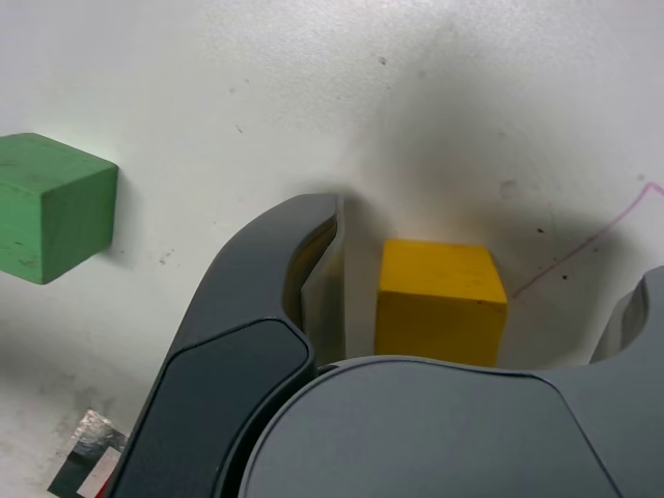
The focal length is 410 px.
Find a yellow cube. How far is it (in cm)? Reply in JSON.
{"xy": [441, 298], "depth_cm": 12.0}
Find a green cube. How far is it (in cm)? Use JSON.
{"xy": [56, 187], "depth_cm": 14.5}
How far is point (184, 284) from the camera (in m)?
0.19
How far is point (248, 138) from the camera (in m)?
0.15
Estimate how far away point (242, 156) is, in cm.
15.8
